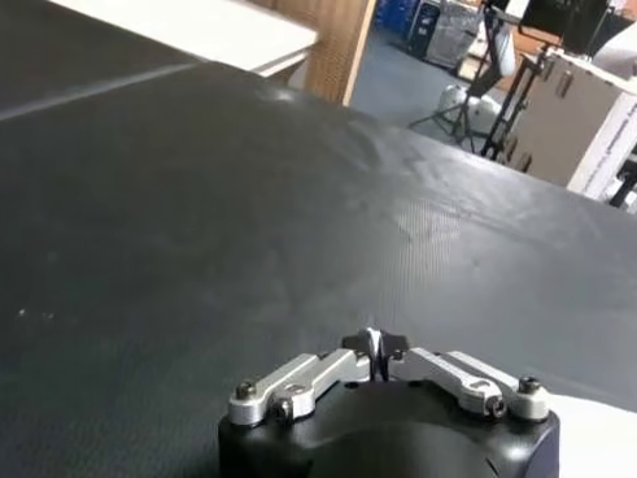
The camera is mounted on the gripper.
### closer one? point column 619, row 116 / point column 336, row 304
point column 336, row 304

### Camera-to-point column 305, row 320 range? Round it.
about 24 cm

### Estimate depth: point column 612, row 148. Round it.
about 111 cm

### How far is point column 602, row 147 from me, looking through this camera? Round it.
about 112 cm

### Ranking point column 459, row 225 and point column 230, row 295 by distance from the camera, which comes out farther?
point column 459, row 225

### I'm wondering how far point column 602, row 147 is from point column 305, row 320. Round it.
about 122 cm

